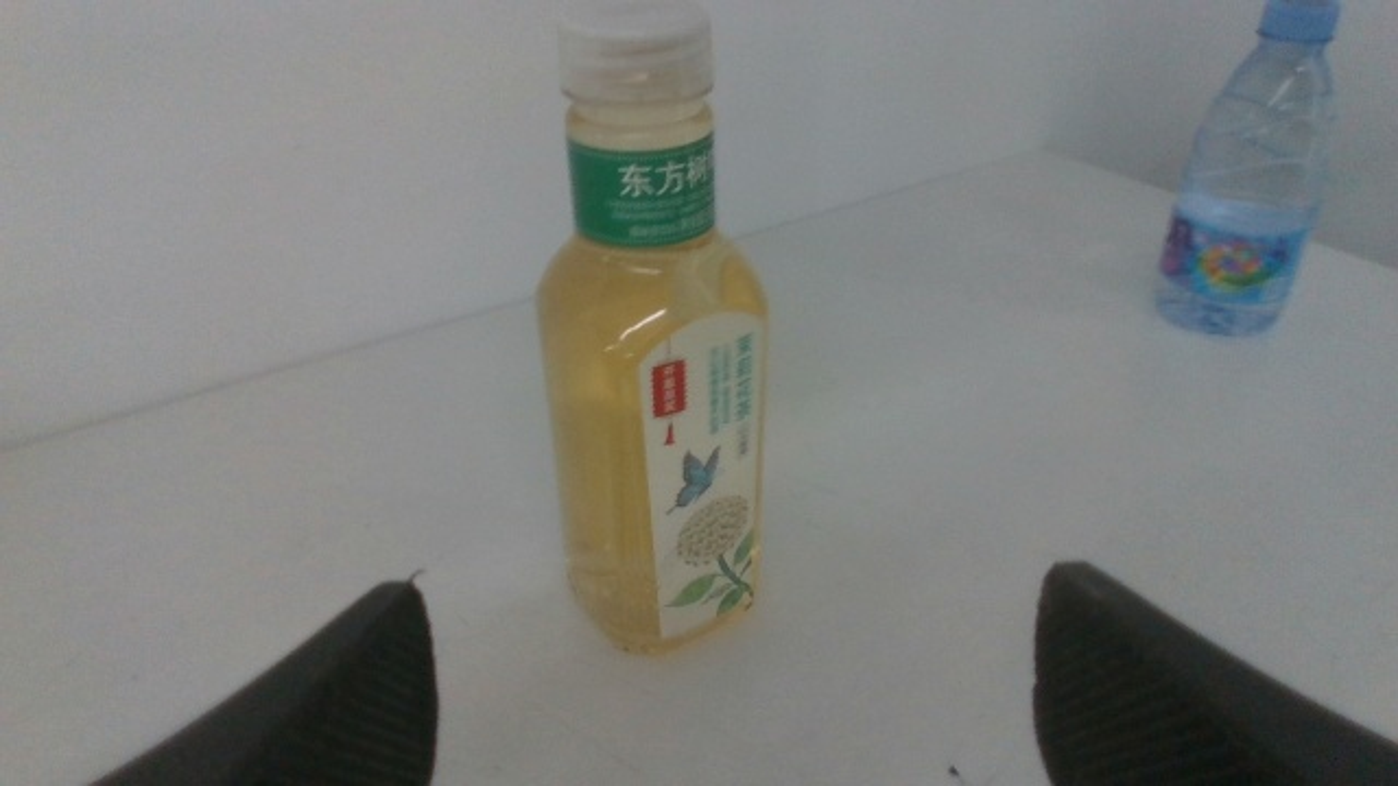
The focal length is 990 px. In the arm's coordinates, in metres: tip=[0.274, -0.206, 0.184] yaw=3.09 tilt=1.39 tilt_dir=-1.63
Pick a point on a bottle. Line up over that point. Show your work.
Bottle: pixel (652, 348)
Going straight down, the gripper lands: below the image
Error right in the image: about -0.016 m
Error up in the image: about 0.151 m
Image right, in the arm's axes = (cos(yaw), sin(yaw)) = (cos(3.09), sin(3.09)) = (-0.999, 0.052)
Image up, in the arm's axes = (-sin(yaw), cos(yaw)) = (-0.052, -0.999)
Move = error right * image right + error up * image up = -0.016 * (-0.999, 0.052) + 0.151 * (-0.052, -0.999) = (0.008, -0.152) m
Goal = tip + move = (0.274, -0.206) + (0.008, -0.152) = (0.282, -0.358) m
Length of the move = sqrt(0.008^2 + (-0.152)^2) = 0.152 m
Already lined up (within 0.02 m)? 0.152 >= 0.02, so no
